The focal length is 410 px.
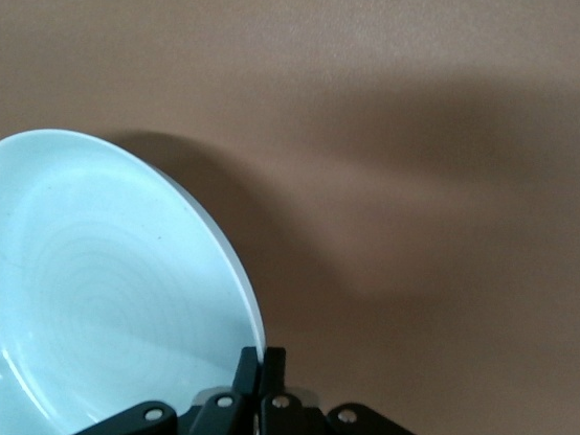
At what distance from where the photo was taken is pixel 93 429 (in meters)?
0.103

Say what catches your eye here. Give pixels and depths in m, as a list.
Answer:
- plate (91, 297): 0.201 m

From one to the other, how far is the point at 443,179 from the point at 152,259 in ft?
0.430

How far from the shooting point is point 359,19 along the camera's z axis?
0.159 meters

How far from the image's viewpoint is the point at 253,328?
0.151m

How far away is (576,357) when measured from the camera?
179 mm

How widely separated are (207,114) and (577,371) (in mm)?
207

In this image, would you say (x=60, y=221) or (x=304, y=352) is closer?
(x=60, y=221)

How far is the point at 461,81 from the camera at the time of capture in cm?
15.6

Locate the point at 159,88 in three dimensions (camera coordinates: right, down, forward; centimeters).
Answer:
(-6.1, -6.1, 19.2)

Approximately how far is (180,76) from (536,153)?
0.155 m

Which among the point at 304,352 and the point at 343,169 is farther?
the point at 304,352

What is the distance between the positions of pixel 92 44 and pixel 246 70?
0.079m

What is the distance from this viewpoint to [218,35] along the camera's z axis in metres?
0.177

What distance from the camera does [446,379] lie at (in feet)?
0.658

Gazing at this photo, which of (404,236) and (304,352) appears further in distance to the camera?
(304,352)

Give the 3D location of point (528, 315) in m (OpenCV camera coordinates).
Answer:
(0.107, 0.044, 0.178)

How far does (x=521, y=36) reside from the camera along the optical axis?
0.146m
